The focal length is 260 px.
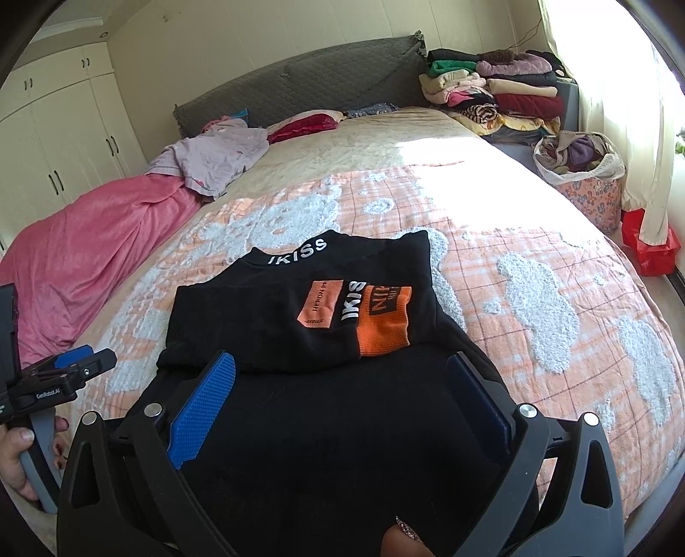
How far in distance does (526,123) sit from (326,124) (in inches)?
48.84

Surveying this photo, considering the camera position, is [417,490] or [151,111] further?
[151,111]

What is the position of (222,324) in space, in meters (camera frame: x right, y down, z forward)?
(-0.151, 0.055, 0.310)

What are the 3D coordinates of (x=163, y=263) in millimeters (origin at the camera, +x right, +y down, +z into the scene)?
(-439, -44, 544)

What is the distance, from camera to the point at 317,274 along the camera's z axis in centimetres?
35.5

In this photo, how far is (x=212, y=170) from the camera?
2.971 ft

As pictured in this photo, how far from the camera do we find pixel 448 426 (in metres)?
0.167

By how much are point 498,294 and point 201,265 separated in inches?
20.53

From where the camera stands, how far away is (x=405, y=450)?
0.546 ft

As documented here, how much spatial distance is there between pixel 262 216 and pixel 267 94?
1.748 m

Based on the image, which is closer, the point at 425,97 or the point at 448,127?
the point at 448,127

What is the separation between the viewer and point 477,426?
0.248 feet

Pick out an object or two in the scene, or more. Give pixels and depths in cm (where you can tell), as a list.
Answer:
- pink cover (86, 253)
- orange sleeve cuff (382, 321): 26.2 cm

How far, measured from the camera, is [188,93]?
5.482ft

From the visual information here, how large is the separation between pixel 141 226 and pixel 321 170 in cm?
59.2

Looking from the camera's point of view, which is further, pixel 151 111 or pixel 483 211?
pixel 151 111

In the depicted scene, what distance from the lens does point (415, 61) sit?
1.392 m

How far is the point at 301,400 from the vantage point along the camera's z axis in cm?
22.1
